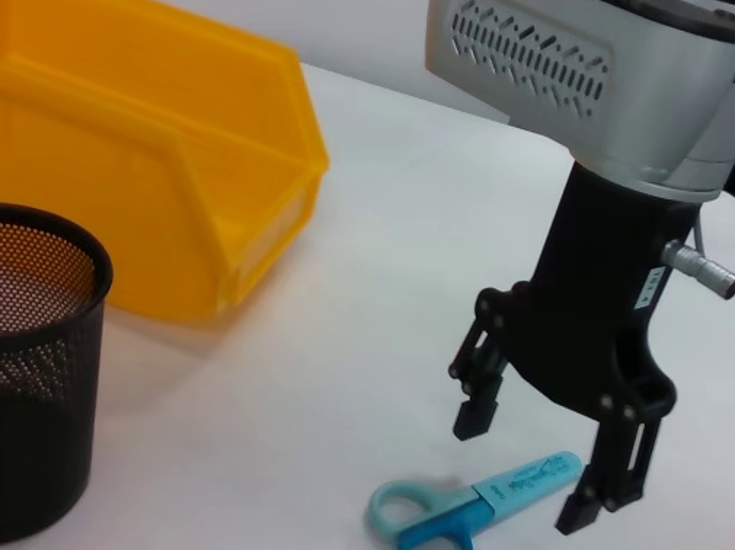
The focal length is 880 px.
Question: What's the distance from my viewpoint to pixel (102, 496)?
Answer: 37.0 centimetres

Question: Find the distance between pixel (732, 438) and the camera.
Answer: 50.0 centimetres

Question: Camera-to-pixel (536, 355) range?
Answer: 34.1 centimetres

